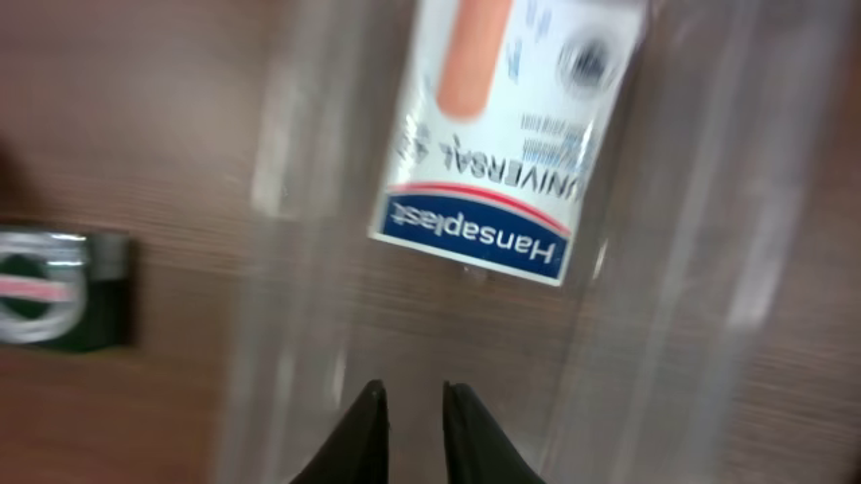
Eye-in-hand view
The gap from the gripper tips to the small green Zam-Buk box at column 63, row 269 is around 21.2 cm.
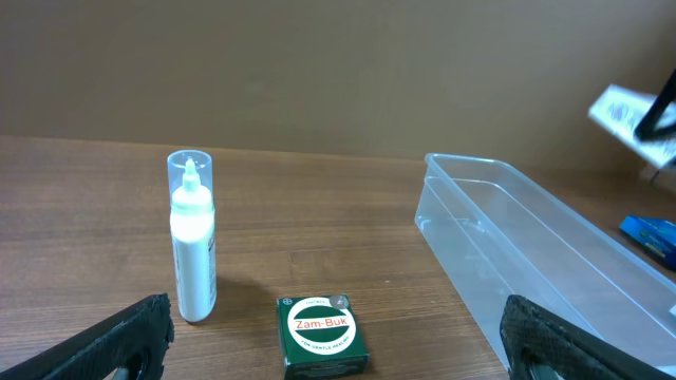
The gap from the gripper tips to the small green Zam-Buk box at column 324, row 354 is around 18.3 cm.
